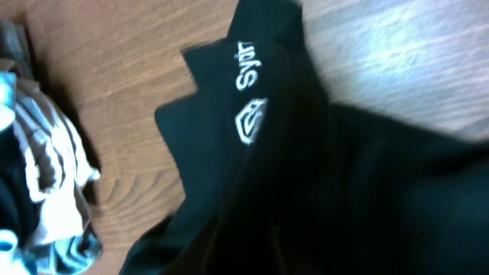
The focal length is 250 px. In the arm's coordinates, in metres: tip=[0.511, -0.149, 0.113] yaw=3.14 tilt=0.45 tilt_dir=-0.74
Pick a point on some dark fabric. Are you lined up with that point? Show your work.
Dark fabric: at (19, 220)
Going straight down, the gripper lands at: (291, 158)
Gap right in the image ≈ -0.251 m
Gap up in the image ≈ -0.070 m
Image right, in the arm's axes = (cos(yaw), sin(yaw)) = (cos(3.14), sin(3.14)) = (-1.000, 0.002)
Image up, in the arm's axes = (-sin(yaw), cos(yaw)) = (-0.002, -1.000)
Move = gap right × image right + gap up × image up = -0.251 × (-1.000, 0.002) + (-0.070) × (-0.002, -1.000) = (0.251, 0.069) m
Goal = tip + move = (0.511, -0.149) + (0.251, 0.069) = (0.762, -0.080) m
Length of the move = √(0.251² + 0.069²) = 0.260 m
Lined up (within 0.02 m)? 0.260 ≥ 0.02, so no
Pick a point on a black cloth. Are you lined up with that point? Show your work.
Black cloth: at (350, 195)
Going straight down, the gripper lands at: (291, 158)
Gap right in the image ≈ 0.045 m
Gap up in the image ≈ -0.022 m
Image right, in the arm's axes = (cos(yaw), sin(yaw)) = (cos(3.14), sin(3.14)) = (-1.000, 0.002)
Image up, in the arm's axes = (-sin(yaw), cos(yaw)) = (-0.002, -1.000)
Move = gap right × image right + gap up × image up = 0.045 × (-1.000, 0.002) + (-0.022) × (-0.002, -1.000) = (-0.045, 0.022) m
Goal = tip + move = (0.511, -0.149) + (-0.045, 0.022) = (0.466, -0.127) m
Length of the move = √((-0.045)² + 0.022²) = 0.050 m
Lined up (within 0.02 m)? 0.050 ≥ 0.02, so no
